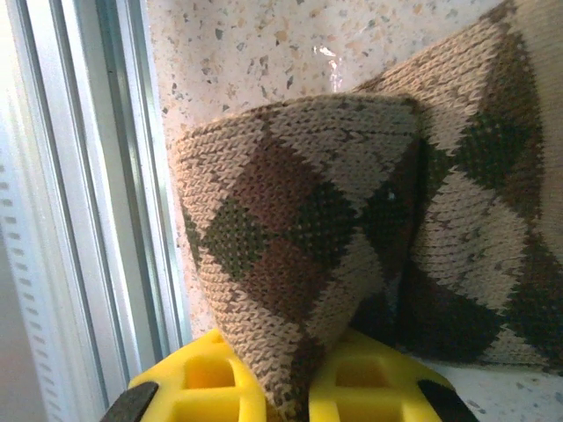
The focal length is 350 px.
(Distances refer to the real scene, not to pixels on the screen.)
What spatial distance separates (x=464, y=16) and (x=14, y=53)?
21.4 centimetres

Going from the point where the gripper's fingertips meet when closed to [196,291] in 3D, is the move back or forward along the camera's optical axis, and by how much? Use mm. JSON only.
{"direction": "forward", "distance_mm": 56}

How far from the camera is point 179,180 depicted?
7.2cm

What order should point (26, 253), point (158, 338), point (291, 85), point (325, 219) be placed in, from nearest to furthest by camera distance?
point (325, 219), point (291, 85), point (158, 338), point (26, 253)

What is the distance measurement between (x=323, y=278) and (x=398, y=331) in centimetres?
3.8

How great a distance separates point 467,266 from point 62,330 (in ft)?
0.806

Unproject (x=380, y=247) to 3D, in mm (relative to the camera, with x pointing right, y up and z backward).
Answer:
(20, -7, -72)

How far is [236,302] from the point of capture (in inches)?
2.54

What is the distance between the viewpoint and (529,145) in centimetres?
6.8

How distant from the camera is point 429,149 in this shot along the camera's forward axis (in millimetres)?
74

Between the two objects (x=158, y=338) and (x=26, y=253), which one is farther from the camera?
(x=26, y=253)

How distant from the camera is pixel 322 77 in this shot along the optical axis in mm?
101

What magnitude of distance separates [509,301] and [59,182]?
209 millimetres

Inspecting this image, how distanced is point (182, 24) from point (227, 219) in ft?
0.310

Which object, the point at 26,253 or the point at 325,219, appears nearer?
the point at 325,219

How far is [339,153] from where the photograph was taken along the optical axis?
0.063 metres

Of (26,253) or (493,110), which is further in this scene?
(26,253)

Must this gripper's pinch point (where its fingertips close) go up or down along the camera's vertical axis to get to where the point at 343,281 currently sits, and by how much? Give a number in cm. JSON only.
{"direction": "up", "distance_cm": 2.2}

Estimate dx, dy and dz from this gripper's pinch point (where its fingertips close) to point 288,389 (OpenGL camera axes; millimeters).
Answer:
(0, 3, 31)

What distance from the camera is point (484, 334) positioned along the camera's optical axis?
0.081 m

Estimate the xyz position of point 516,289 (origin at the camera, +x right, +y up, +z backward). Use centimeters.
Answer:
(5.3, -1.7, -7.7)

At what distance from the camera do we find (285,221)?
6.2 centimetres

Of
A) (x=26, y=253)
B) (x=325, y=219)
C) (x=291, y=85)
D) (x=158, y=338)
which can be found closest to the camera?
(x=325, y=219)

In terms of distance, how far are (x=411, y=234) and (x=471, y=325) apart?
2.7 cm

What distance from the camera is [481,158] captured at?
7.0 cm

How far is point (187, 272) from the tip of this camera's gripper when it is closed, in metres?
0.071

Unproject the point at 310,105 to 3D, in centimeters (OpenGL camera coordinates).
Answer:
(0.5, 2.0, -6.2)
